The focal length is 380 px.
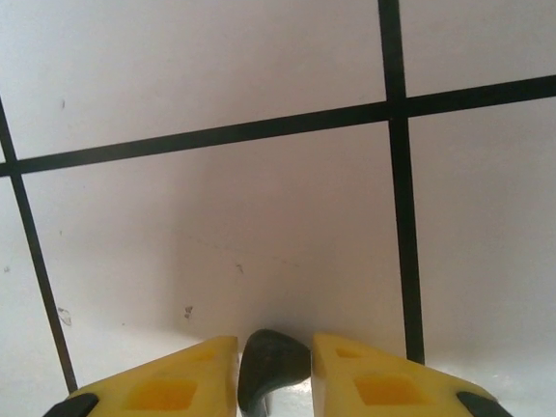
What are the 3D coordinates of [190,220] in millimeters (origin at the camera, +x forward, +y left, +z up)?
(94, 22, -3)

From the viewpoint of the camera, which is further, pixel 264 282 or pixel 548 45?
pixel 264 282

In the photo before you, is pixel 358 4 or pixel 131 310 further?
pixel 131 310

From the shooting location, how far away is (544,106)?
7.4cm

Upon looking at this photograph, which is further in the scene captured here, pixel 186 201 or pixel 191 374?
pixel 186 201

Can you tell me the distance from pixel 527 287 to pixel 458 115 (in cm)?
3.9

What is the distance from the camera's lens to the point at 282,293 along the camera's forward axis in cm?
9.3

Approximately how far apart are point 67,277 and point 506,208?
0.111 m

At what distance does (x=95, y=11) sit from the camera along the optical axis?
0.287ft

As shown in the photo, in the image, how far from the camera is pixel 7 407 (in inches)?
4.78

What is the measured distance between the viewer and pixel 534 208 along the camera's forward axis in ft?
0.256

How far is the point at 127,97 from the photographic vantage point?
9.0cm

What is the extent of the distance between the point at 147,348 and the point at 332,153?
0.074m

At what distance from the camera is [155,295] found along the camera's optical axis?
10.0cm

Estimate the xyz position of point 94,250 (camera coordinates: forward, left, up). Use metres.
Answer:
(0.101, 0.050, -0.011)

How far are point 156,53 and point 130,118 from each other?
1.6 cm

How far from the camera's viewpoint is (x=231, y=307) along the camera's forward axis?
9.7 centimetres

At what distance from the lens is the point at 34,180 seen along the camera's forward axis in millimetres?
101

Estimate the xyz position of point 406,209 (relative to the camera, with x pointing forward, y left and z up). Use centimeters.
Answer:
(8.3, -2.8, 0.0)

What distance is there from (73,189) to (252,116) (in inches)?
2.06

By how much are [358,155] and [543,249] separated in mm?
42
